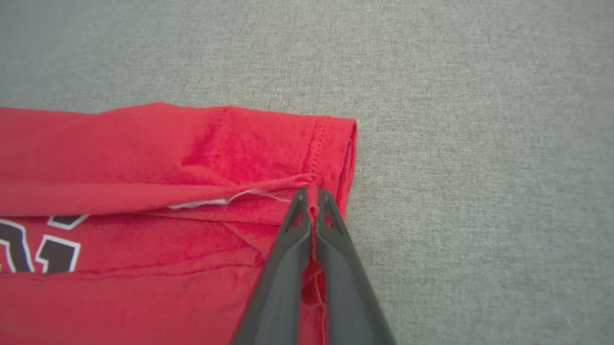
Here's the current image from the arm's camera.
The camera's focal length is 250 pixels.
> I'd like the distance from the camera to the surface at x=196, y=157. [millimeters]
128 mm.
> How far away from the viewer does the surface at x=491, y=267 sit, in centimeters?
10.4 cm.
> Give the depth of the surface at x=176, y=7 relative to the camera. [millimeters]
182 mm.
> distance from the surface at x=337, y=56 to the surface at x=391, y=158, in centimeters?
7.2 cm.
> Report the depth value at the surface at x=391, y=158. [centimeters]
12.3 cm.
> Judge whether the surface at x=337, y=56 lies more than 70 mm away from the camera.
Yes.
